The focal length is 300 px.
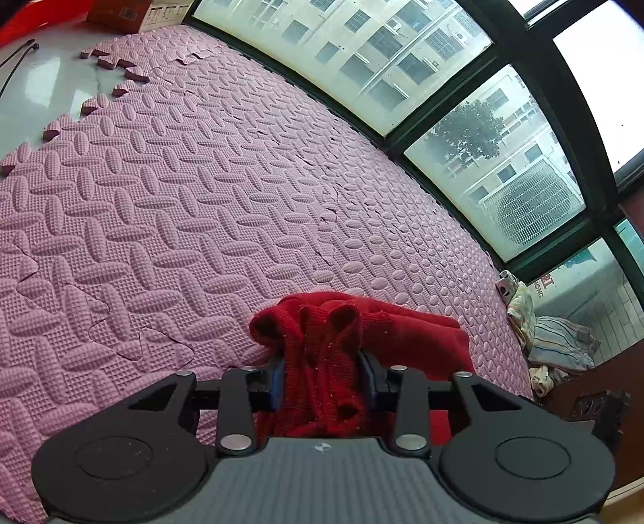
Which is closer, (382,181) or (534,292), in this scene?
(382,181)

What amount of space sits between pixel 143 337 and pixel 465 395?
157 millimetres

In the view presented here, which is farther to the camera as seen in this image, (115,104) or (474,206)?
(474,206)

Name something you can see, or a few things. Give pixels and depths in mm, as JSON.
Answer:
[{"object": "pink foam mat", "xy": [169, 192], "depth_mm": 204}]

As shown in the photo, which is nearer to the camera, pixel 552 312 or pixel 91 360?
pixel 91 360

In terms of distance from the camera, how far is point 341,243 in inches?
12.48

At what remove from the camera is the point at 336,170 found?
408mm

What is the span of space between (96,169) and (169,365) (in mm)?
158

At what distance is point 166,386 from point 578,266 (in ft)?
4.378

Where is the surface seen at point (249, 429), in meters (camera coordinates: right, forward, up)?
(-0.018, 0.066, -0.036)

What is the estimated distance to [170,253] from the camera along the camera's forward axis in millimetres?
180

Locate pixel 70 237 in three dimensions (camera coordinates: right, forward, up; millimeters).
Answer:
(-156, 133, 29)

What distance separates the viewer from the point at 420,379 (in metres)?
0.092

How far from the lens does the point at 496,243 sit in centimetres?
84.7

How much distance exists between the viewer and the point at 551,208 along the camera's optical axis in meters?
0.710

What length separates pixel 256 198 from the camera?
0.265 m

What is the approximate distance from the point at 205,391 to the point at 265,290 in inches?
5.29

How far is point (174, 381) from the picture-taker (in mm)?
87
